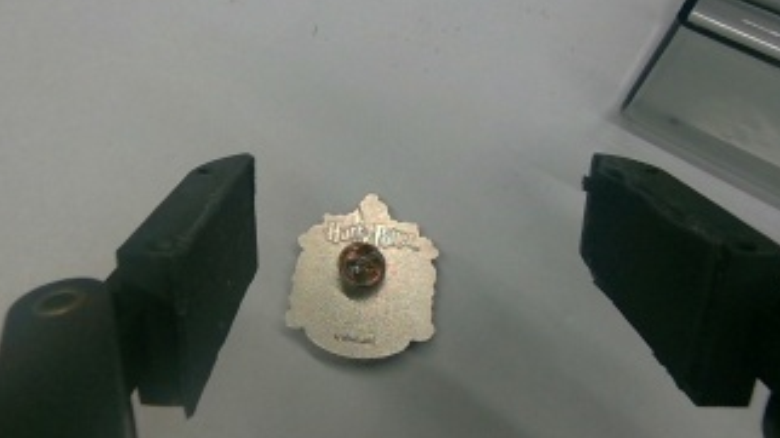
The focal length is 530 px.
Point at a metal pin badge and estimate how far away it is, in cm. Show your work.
Position in the image: (359, 308)
Edge pixels: (357, 357), (367, 198)
Size in the image = √((367 − 357)² + (357 − 198)²) = 159 px
Actual size ≈ 3.9 cm
Depth = focal length × actual size / size in the image = 530 × 3.9 / 159 = 13.0 cm
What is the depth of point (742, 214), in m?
0.135
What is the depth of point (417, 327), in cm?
12.1
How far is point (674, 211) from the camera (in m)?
0.076
